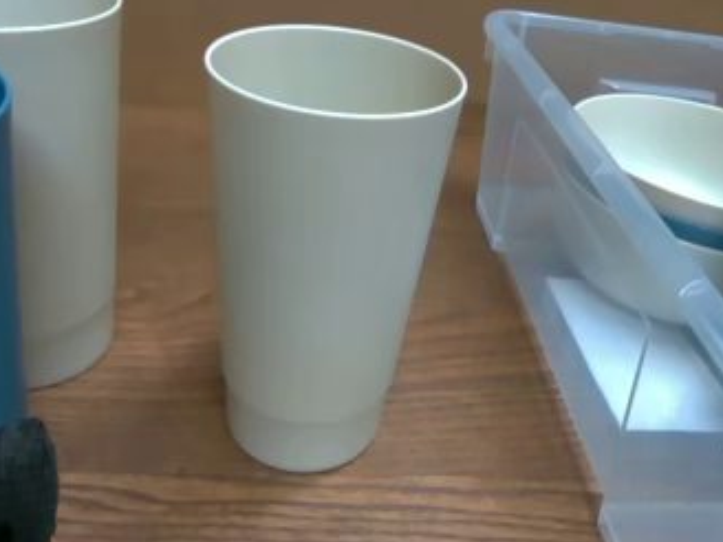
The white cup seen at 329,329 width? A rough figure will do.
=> 7 centimeters.
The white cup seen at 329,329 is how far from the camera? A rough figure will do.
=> 26 centimeters.
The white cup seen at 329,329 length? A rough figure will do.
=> 18 centimeters.
